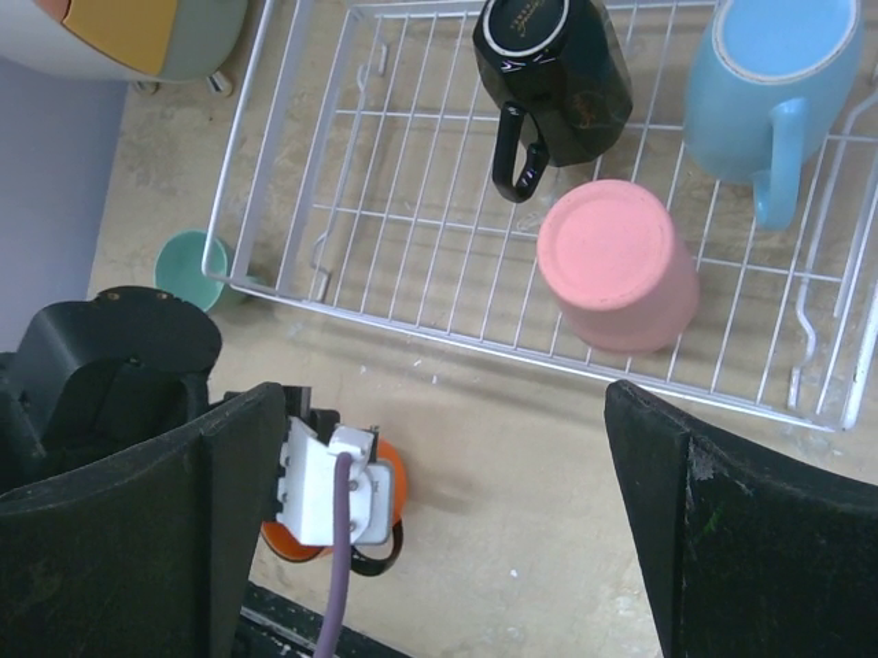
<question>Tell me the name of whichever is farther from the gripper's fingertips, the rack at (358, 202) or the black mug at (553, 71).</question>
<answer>rack</answer>
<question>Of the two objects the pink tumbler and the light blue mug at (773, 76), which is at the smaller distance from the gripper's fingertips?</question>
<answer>pink tumbler</answer>
